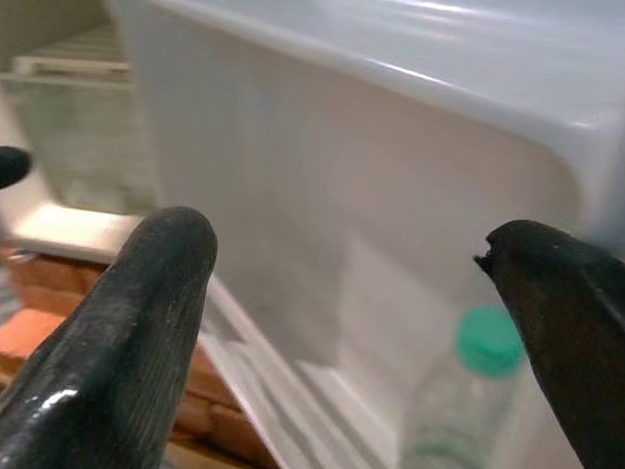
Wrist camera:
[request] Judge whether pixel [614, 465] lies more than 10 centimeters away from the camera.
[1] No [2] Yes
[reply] [1]
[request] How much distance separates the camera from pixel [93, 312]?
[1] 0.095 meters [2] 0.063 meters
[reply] [2]
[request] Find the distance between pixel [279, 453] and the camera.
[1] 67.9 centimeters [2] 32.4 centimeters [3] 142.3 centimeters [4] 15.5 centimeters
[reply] [2]
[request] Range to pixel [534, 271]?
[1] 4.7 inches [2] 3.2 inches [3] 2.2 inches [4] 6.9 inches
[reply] [2]
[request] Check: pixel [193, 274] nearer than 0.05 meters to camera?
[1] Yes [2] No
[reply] [2]
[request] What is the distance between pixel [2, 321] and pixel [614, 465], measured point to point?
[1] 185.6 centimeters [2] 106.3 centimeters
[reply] [2]
